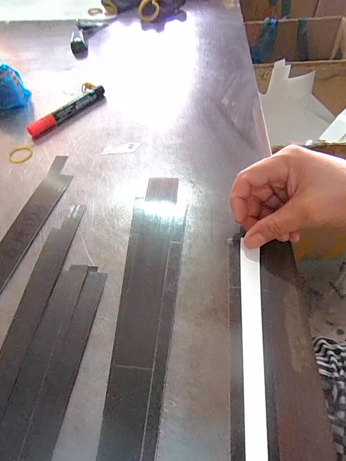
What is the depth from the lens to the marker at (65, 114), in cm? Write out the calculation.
Edge pixels: (27, 131), (102, 86)
Physical size across the view ≈ 12.7 cm
Size in the image = sqrt((102 - 27)^2 + (131 - 86)^2) = 87 px
Focal length ≈ 280 px
Depth = focal length * physical size / size in the image = 280 * 12.7 / 87 = 40.9 cm
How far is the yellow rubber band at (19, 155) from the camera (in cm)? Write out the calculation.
Edge pixels: (9, 154), (32, 154)
Physical size across the view ≈ 3.0 cm
Size in the image = 32 - 9 = 23 px
Depth = focal length * physical size / size in the image = 280 * 3.0 / 23 = 36.5 cm
